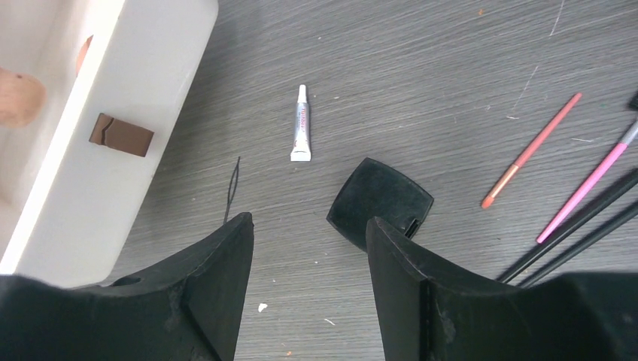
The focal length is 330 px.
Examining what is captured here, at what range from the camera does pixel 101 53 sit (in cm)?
19.7

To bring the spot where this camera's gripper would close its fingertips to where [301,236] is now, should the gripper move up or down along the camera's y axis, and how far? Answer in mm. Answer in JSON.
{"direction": "down", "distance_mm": 29}

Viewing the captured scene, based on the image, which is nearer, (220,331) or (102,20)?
(220,331)

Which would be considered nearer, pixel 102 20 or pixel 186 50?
pixel 102 20

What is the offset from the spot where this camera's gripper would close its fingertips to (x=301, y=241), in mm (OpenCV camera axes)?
(-9, 33, 143)

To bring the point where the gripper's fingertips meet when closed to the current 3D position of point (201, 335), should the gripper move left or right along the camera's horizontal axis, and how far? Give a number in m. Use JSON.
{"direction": "left", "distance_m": 0.026}

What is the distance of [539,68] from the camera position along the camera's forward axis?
0.244 metres

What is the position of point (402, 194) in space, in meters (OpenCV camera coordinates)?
(0.067, 0.007, 0.248)

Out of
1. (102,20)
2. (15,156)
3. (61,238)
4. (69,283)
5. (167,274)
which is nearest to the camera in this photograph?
(167,274)

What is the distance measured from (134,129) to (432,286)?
8.92 inches

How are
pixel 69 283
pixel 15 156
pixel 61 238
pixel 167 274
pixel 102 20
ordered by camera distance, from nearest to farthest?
pixel 167 274
pixel 102 20
pixel 61 238
pixel 69 283
pixel 15 156

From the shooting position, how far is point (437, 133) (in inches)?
10.39

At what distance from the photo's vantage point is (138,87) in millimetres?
223

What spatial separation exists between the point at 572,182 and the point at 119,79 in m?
0.318

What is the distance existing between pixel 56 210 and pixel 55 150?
0.040 m

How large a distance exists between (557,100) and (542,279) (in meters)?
0.131

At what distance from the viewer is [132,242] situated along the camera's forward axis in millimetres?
361

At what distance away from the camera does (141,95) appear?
0.227 meters

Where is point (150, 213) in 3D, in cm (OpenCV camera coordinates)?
(-18.2, 3.2, 35.7)

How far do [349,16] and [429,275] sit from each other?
287mm

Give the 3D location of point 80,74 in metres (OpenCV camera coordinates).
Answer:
(-0.146, -0.068, 0.200)

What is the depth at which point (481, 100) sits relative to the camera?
10.05 inches

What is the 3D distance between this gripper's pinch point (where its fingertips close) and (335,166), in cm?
14.6

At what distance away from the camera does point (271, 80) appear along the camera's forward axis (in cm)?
32.3

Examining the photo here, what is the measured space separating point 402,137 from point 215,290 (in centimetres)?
21.8

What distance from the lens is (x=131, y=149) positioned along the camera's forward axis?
0.745 feet

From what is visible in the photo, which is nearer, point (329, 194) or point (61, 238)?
point (61, 238)
